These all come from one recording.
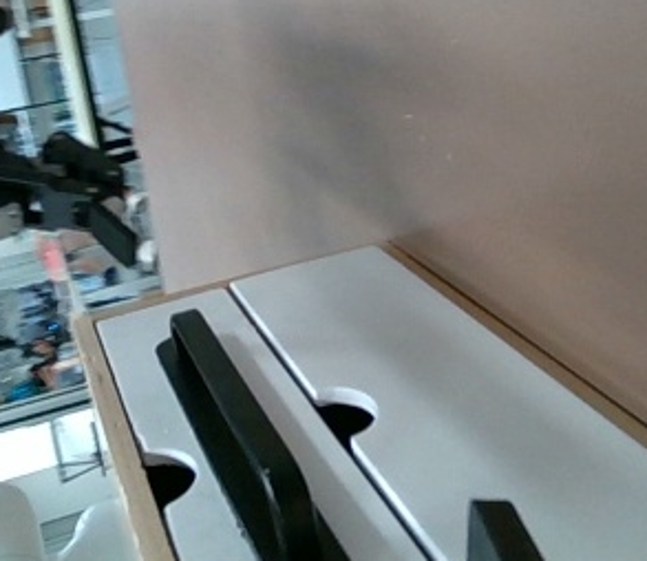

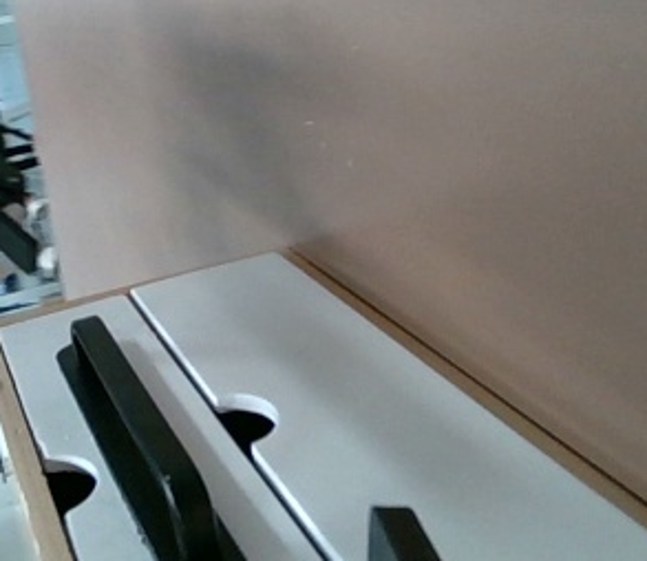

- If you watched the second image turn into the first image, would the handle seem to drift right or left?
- Right.
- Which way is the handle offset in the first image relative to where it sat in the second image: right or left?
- Right.
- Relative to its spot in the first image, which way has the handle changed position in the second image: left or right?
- Left.
